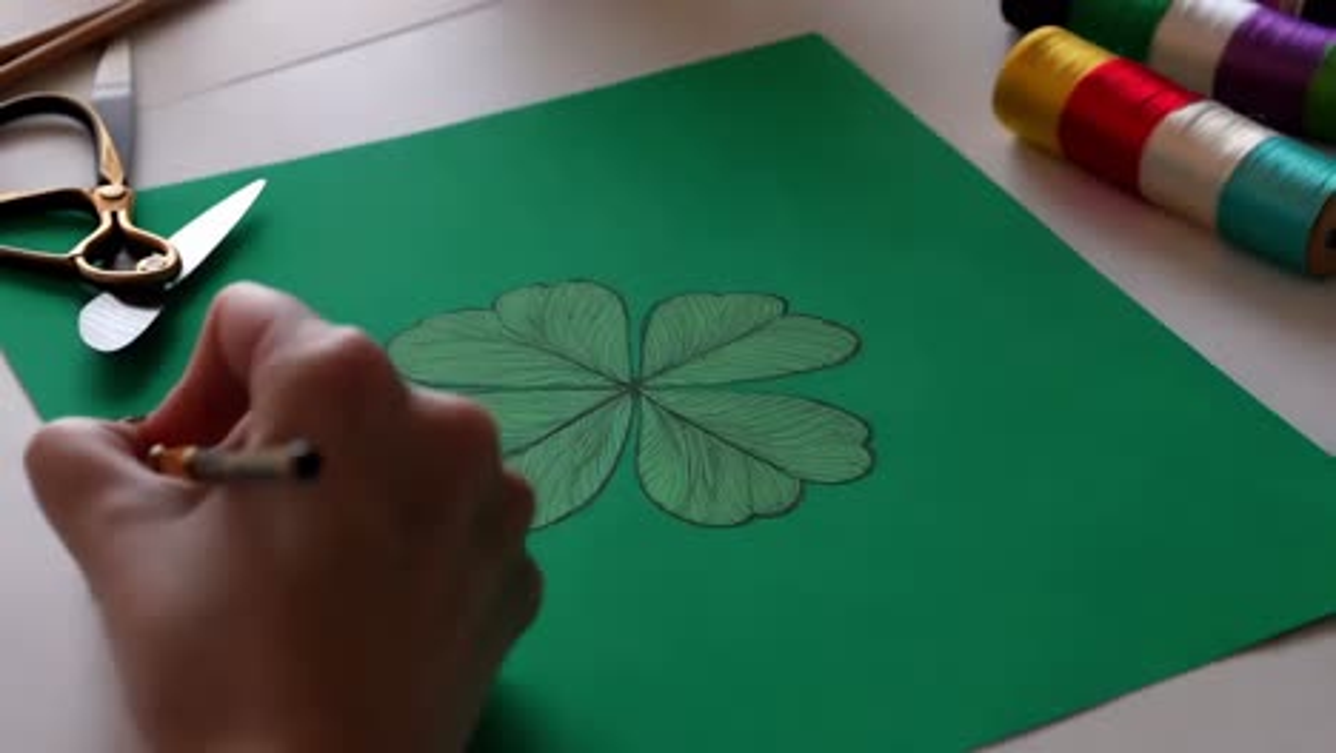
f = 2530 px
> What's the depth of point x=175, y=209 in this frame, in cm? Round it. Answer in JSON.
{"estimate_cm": 78}
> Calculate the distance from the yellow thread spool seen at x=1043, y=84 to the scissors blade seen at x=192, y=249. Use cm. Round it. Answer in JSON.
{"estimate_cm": 27}
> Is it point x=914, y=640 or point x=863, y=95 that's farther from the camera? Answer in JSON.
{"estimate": "point x=863, y=95"}
